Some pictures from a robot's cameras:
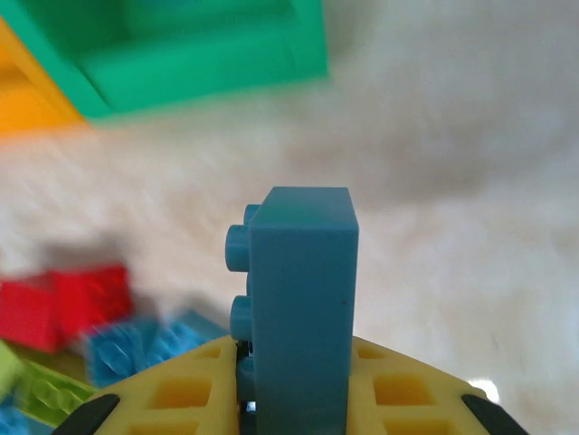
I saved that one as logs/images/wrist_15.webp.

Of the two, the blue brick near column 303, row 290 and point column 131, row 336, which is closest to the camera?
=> blue brick near column 303, row 290
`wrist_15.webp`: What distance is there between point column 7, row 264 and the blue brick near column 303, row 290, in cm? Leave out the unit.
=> 24.4
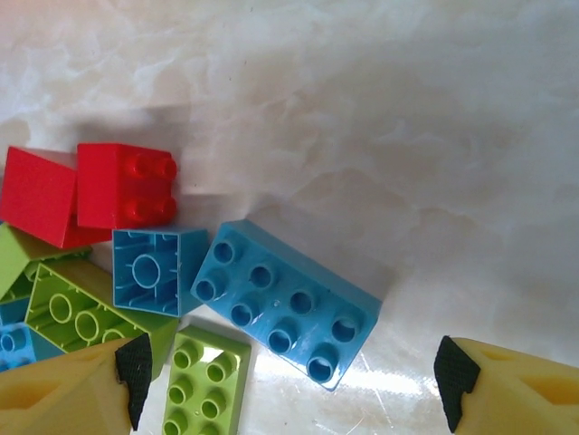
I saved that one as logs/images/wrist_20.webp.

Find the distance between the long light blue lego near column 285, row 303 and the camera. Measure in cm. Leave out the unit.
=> 12.4
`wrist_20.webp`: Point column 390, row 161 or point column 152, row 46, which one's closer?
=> point column 390, row 161
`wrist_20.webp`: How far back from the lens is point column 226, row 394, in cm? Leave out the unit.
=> 14.4
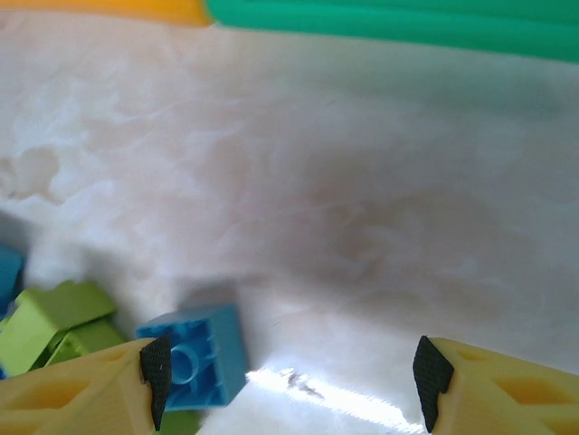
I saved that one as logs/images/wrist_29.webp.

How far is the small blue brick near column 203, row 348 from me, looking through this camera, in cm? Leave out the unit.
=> 13.0
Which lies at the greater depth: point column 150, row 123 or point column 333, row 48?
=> point column 150, row 123
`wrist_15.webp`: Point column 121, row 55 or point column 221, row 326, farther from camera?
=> point column 221, row 326
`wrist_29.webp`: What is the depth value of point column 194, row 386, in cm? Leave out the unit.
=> 13.0
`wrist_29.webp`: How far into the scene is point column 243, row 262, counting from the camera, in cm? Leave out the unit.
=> 14.4
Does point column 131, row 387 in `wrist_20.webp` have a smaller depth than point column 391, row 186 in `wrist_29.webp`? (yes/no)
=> Yes.
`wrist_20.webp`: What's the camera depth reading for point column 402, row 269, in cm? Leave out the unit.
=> 12.8
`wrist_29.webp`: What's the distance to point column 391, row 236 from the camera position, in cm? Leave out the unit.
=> 12.8
